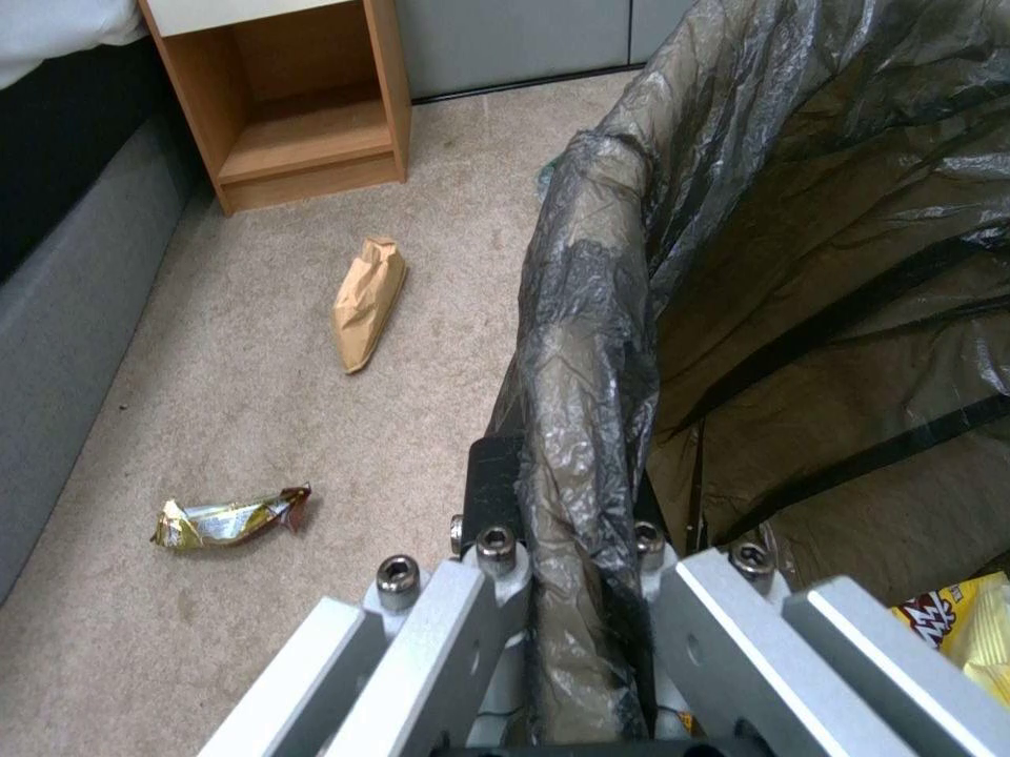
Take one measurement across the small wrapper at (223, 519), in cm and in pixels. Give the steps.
Real size ≈ 16.5 cm
Edge pixels: (155, 527), (301, 510)
Apparent size = √((301 − 155)² + (527 − 510)²) = 147 px
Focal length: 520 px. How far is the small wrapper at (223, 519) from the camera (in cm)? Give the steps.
Depth = focal length × real size ÷ apparent size = 520 × 16.5 ÷ 147 = 58.4 cm
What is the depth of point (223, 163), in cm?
103.6
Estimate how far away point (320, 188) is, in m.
1.054
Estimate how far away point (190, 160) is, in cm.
111.5
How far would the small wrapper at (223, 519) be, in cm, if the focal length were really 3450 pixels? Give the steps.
Depth = focal length × real size ÷ apparent size = 3450 × 16.5 ÷ 147 = 387.2 cm
